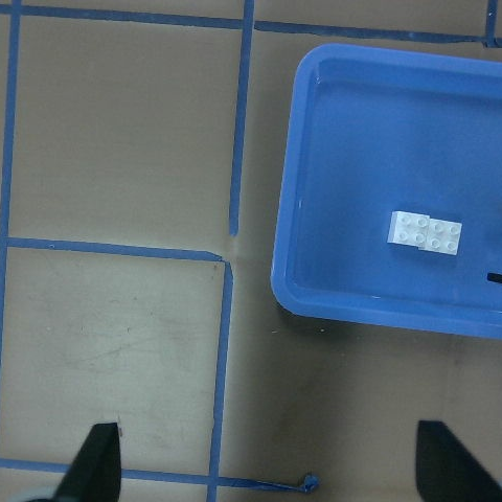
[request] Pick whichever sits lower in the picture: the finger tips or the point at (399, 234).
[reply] the finger tips
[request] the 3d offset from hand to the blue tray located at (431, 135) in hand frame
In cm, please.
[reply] right: 18.9 centimetres; up: 13.9 centimetres; forward: 35.7 centimetres
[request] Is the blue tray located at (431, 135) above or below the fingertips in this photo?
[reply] above
